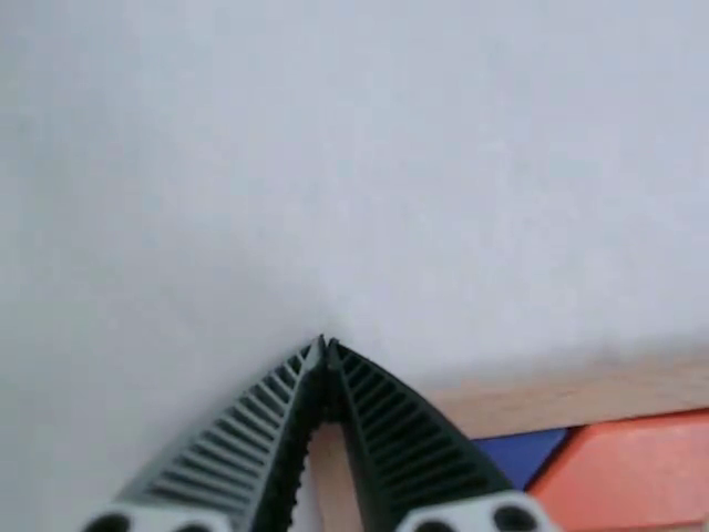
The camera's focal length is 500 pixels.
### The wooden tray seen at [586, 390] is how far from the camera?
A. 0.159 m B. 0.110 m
B.

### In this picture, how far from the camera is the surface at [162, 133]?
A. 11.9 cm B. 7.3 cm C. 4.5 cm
A.

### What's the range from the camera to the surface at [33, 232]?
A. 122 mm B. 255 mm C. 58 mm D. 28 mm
A.

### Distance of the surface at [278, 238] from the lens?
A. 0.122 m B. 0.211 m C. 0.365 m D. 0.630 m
A.

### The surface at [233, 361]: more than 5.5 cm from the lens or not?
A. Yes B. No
A.

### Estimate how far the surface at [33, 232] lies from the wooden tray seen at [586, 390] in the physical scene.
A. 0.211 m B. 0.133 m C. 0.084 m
B.

